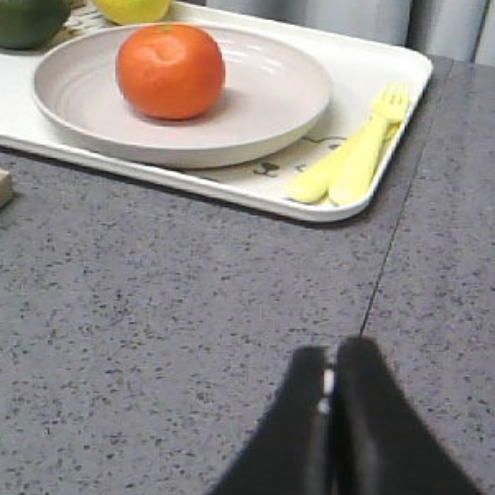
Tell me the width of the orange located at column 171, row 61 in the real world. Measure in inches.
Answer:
2.7 in
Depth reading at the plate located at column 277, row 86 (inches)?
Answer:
23.6 in
